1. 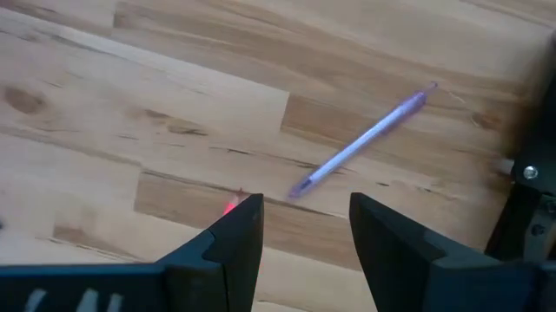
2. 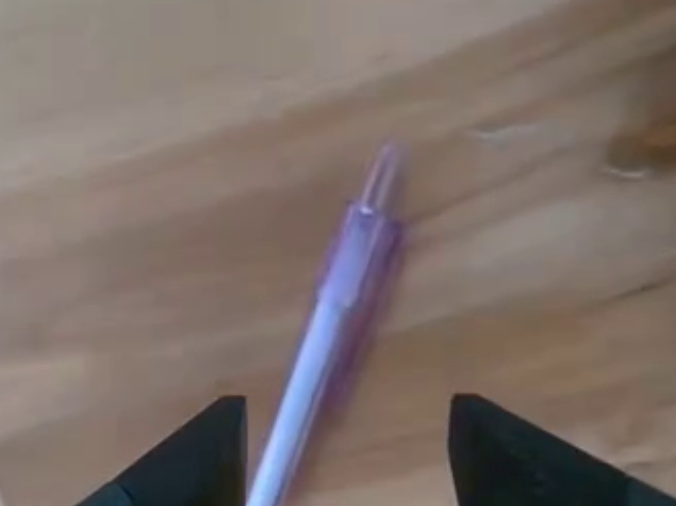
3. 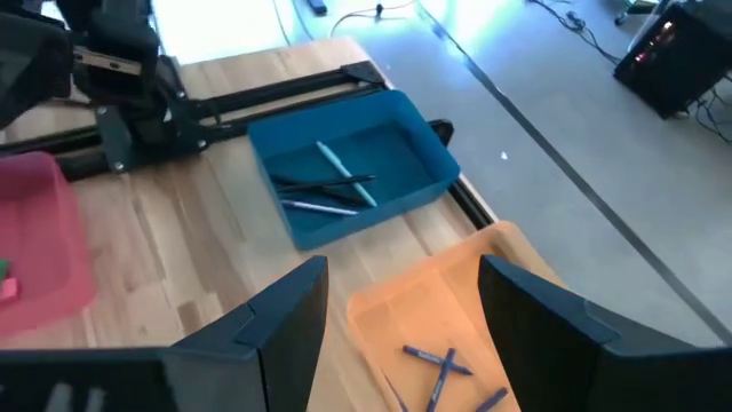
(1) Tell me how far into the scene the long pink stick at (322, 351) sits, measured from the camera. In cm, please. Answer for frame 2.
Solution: 14.3 cm
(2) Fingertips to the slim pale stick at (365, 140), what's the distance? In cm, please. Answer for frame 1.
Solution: 13.5 cm
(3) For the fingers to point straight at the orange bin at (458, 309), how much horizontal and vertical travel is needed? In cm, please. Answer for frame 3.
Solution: right 10.1 cm; down 24.3 cm
